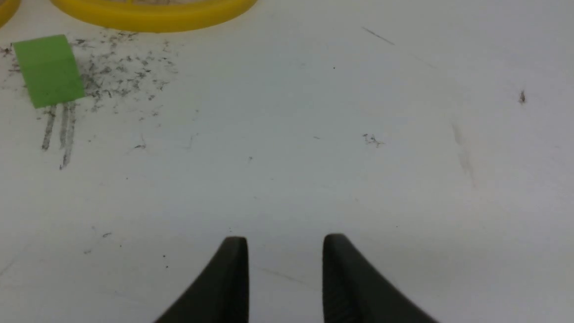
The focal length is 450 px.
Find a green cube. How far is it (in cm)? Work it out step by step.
Pixel: (48, 71)
Endpoints: (40, 37), (59, 103)
Size in the image = sqrt((59 - 40)^2 + (103 - 37)^2) = 69 px
Physical size: about 4.0 cm
Distance = focal length * physical size / size in the image = 450 * 4.0 / 69 = 26.1 cm
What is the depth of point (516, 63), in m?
0.351
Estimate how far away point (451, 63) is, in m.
0.344
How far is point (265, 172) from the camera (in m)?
0.256
